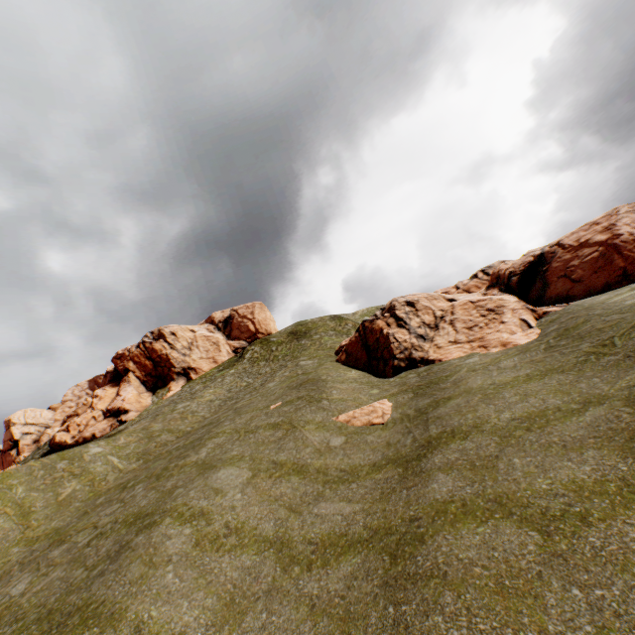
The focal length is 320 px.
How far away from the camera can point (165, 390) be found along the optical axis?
4538cm

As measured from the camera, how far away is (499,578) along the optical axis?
532 cm

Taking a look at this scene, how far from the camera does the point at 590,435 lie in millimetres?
7641

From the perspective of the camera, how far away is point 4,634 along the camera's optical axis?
8.91 metres

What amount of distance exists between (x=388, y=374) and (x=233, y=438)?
10755 mm

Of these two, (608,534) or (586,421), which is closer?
(608,534)

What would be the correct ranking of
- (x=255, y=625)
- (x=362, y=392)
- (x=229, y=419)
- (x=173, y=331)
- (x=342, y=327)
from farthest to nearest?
(x=173, y=331) > (x=342, y=327) > (x=229, y=419) > (x=362, y=392) > (x=255, y=625)

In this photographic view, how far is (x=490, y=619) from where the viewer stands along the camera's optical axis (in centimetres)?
480

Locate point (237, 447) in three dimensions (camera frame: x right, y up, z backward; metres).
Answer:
(-3.92, -6.41, -15.59)

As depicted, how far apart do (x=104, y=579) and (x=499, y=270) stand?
28.8m

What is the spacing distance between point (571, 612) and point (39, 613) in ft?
43.3

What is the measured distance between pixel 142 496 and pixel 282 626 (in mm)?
10578

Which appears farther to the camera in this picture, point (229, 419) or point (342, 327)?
point (342, 327)

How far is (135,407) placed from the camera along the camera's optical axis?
40719mm

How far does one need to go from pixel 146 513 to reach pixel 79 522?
5.52 metres

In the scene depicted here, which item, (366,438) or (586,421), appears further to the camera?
(366,438)

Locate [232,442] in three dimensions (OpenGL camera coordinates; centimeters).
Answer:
(-448, -658, -1678)

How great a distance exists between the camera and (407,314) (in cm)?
2567

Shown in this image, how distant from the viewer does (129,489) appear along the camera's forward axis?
16.3 m

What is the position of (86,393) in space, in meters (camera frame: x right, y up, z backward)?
(-39.92, -13.13, -54.94)

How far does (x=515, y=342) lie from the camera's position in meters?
16.4

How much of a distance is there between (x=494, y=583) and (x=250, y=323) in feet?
171

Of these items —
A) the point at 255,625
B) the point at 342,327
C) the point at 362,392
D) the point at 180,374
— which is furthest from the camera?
the point at 180,374
